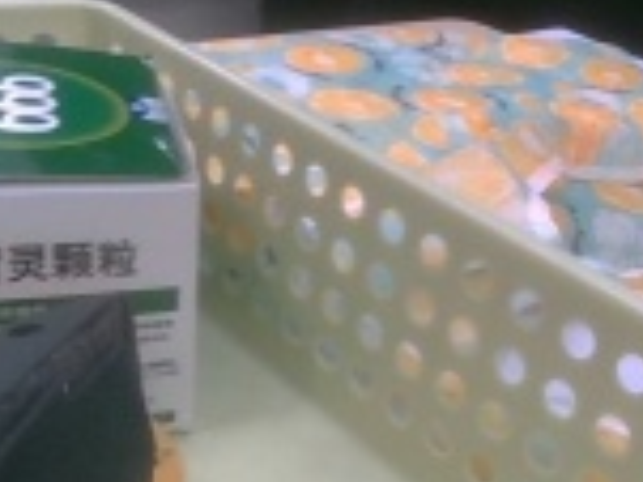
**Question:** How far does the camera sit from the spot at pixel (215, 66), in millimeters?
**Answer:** 284

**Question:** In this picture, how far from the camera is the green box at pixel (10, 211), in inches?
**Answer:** 8.5

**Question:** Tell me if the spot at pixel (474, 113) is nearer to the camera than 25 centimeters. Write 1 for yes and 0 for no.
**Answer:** 0

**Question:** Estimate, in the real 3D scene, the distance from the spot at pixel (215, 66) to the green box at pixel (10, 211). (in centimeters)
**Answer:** 9.0

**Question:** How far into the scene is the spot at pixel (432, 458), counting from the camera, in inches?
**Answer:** 9.4

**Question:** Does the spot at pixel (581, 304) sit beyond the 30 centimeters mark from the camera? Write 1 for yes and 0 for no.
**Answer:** 0

